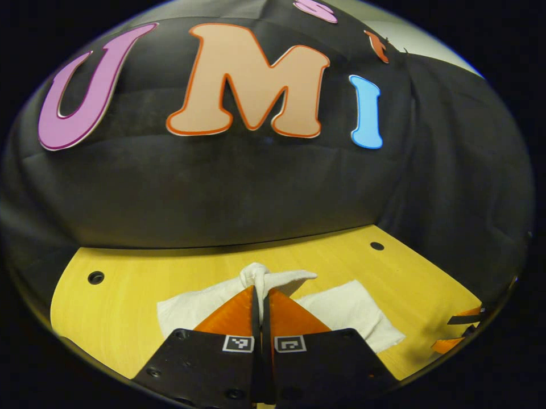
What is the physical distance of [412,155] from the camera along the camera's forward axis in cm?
63.3

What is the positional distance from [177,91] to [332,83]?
358mm

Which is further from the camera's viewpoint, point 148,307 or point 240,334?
point 148,307

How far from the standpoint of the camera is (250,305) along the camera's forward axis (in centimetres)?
10.0

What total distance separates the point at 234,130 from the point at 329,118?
24.2 centimetres

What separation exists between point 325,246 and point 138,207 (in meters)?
0.54

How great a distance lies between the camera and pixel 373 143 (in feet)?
1.63

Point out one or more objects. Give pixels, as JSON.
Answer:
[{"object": "trousers", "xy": [271, 279]}]

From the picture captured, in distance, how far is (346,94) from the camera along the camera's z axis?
37.5 centimetres

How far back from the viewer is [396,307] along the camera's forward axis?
289 millimetres

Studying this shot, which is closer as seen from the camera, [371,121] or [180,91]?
[180,91]

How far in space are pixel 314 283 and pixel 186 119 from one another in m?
0.48

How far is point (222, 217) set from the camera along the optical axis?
0.43 metres

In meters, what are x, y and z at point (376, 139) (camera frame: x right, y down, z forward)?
(0.343, -0.243, 0.495)

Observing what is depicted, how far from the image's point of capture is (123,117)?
0.21 meters

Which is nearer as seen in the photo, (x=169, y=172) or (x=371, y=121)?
(x=169, y=172)

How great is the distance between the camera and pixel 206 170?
350mm

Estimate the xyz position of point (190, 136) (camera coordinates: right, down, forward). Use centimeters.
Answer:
(-15.4, -14.8, 29.5)
